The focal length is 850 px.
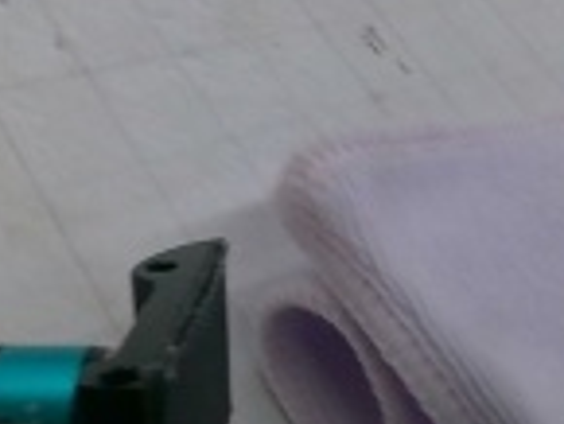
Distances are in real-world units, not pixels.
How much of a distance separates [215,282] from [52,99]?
8.0cm

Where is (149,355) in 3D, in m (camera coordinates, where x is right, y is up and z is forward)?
(-0.012, -0.013, 0.075)

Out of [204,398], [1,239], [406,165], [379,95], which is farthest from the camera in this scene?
[379,95]

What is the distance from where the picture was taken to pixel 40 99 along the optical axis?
0.159 meters

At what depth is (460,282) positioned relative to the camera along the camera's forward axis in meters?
0.159

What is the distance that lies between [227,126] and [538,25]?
110 millimetres

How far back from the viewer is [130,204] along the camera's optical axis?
5.96 inches

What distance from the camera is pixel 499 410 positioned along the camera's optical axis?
4.73 inches

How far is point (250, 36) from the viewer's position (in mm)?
190

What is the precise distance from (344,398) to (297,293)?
18 millimetres

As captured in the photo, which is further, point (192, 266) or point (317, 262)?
point (317, 262)

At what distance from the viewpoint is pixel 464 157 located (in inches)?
7.12

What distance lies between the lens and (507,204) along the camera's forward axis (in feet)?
0.589

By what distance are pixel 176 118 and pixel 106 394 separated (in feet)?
0.337

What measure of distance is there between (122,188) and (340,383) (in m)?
0.053

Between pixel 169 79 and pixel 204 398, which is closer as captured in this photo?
pixel 204 398

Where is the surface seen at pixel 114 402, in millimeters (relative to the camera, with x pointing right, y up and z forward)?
(-14, -16, 71)

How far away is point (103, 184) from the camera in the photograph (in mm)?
152

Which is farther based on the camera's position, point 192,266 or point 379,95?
point 379,95

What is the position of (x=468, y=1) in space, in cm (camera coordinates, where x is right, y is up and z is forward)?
(5.1, 5.6, 22.9)

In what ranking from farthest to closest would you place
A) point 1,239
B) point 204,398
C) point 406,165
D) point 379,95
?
point 379,95, point 406,165, point 1,239, point 204,398

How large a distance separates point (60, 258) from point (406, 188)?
0.067 m

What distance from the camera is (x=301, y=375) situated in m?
0.129
